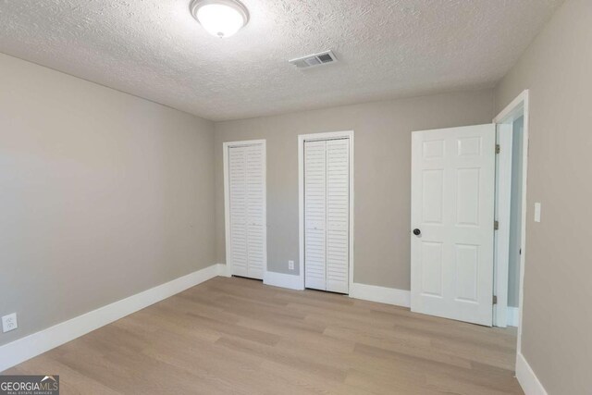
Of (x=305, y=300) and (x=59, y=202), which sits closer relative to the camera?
(x=59, y=202)

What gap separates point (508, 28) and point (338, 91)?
4.71 ft

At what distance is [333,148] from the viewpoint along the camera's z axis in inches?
135

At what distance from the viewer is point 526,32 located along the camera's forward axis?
1725 mm

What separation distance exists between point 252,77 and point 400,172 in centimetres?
193

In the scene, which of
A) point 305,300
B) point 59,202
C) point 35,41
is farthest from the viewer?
point 305,300

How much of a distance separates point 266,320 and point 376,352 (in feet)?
3.74

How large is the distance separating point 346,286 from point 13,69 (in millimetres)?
3817

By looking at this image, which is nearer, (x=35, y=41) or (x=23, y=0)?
(x=23, y=0)

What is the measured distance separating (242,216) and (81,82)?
240 centimetres

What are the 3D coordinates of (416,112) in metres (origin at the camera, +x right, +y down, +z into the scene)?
(1.37, -0.96, 3.00)

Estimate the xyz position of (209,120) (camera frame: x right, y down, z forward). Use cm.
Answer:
(-131, -117, 402)

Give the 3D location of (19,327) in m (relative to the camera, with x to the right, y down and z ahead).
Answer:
(-2.20, 1.04, 2.12)

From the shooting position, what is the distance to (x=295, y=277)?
12.2 ft

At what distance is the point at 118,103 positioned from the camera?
2781 millimetres

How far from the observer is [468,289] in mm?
2711

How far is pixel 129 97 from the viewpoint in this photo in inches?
114

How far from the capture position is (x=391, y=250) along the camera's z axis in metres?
3.16

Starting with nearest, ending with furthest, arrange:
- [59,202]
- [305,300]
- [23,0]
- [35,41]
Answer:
[23,0] → [35,41] → [59,202] → [305,300]

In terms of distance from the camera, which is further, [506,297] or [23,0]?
[506,297]

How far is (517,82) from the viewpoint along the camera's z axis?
6.89 feet

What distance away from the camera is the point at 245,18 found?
5.10 feet

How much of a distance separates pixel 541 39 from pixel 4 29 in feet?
11.3
